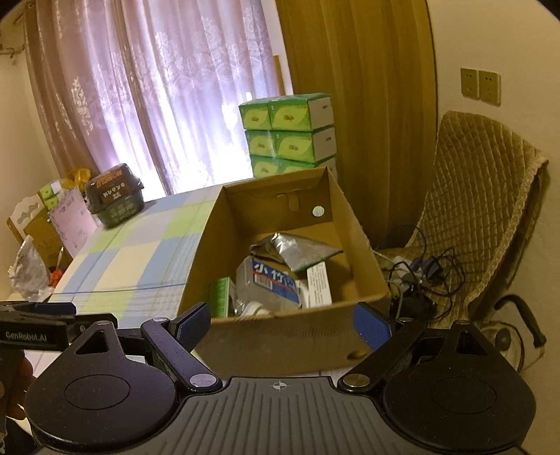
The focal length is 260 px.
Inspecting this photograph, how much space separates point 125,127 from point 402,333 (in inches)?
72.83

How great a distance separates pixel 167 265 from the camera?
0.549m

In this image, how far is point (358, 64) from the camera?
63.8 centimetres

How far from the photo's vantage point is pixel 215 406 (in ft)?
0.159

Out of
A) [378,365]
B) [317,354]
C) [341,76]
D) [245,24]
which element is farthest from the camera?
[245,24]

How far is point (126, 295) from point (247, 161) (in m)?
1.350

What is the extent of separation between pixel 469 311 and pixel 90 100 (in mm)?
2274

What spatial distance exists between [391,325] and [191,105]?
1714mm

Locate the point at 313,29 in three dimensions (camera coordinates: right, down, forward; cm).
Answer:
(10.2, -61.7, 57.4)

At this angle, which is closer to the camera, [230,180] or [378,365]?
[378,365]

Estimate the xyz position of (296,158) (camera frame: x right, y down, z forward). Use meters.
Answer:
(0.045, -0.215, 0.652)

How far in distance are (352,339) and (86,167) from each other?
210.1cm

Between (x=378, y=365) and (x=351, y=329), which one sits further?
(x=351, y=329)

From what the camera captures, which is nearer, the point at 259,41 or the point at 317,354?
the point at 317,354

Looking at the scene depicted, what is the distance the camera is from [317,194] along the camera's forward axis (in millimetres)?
520

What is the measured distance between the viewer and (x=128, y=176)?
747 mm

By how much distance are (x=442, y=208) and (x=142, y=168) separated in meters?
1.735

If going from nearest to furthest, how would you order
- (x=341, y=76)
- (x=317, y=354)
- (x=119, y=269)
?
(x=317, y=354)
(x=119, y=269)
(x=341, y=76)

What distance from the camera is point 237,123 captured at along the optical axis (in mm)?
1514

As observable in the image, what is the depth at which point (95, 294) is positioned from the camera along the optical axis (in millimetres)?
511

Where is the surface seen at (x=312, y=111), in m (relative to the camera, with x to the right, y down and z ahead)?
(0.077, -0.301, 0.547)

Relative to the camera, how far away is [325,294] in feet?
1.060

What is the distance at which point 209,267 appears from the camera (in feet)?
1.214
